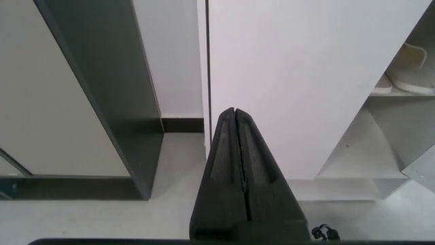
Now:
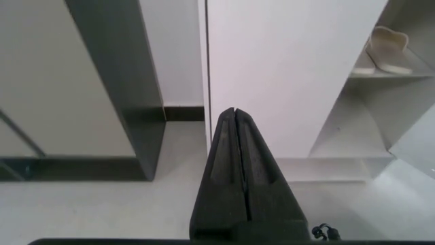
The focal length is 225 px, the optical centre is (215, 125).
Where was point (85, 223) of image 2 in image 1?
out of view
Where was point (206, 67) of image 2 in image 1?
[207, 89]
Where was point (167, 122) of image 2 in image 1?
[165, 134]
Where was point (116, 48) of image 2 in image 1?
[108, 63]
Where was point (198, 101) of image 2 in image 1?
[197, 113]
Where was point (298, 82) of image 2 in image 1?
[310, 105]
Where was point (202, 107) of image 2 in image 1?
[201, 119]
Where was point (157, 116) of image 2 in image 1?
[154, 127]
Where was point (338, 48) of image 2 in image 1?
[357, 71]
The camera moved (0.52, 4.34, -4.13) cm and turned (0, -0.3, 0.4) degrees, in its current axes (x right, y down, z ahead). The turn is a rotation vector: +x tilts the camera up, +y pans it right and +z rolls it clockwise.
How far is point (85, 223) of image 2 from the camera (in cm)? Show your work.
Same point in image 1: out of view, so can't triangulate
Depth: about 60.6 cm
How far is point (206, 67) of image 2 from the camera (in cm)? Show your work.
Same point in image 1: (207, 89)
Lens distortion: small
Without the rotation = (207, 89) rotated by (0, 0.3, -0.4) degrees = (208, 89)
Parallax in y = 89 - 67 = 22 px
Pixels from centre = 89 - 125 = -36 px
Depth = (focal length * move down - pixels from centre * move ahead) / parallax = (225 * 4.34 - (-36) * (-4.13)) / 22 = (976.5 - 148.68) / 22 = 827.82 / 22 = 37.6 cm
